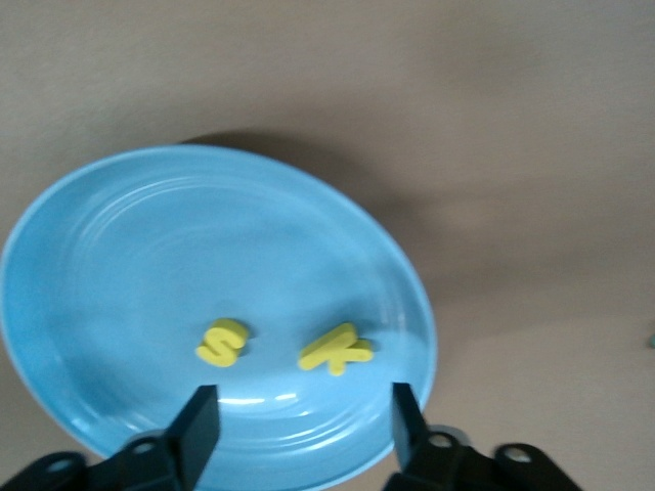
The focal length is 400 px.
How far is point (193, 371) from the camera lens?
8.20 inches

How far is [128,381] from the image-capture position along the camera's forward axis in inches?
8.37

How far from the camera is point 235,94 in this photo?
155mm

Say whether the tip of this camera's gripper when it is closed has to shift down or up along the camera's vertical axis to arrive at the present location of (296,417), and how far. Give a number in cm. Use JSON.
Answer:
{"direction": "down", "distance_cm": 3.0}

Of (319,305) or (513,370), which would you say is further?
(513,370)

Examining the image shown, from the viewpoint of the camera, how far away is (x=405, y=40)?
0.475ft

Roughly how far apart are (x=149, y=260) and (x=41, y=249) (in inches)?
1.72

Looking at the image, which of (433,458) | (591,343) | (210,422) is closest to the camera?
(433,458)

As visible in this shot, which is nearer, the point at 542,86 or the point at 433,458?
the point at 433,458

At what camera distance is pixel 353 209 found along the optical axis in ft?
0.488

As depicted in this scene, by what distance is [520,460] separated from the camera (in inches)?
3.90

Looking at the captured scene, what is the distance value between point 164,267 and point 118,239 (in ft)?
0.075

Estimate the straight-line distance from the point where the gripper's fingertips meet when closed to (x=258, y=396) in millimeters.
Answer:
60

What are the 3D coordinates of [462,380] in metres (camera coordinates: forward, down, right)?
(0.212, 0.070, 0.070)

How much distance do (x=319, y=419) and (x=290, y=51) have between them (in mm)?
181

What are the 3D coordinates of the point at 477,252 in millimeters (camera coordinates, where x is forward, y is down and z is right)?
(180, 1, 67)

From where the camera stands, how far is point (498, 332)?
19.8 cm

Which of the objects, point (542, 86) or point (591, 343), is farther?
point (591, 343)

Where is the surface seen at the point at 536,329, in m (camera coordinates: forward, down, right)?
(0.196, 0.040, 0.103)

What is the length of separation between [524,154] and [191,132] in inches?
5.36

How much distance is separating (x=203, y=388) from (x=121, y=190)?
0.086 meters

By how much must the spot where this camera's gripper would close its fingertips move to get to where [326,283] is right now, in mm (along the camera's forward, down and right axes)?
(17, -47, 9)

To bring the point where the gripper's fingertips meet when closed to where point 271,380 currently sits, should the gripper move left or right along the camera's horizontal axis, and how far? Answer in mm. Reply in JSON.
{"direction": "left", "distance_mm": 21}

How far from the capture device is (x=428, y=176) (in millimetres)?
166

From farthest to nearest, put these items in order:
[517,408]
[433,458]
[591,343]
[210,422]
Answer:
[517,408]
[591,343]
[210,422]
[433,458]

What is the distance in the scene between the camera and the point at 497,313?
0.193 metres

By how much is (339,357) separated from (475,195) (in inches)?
3.90
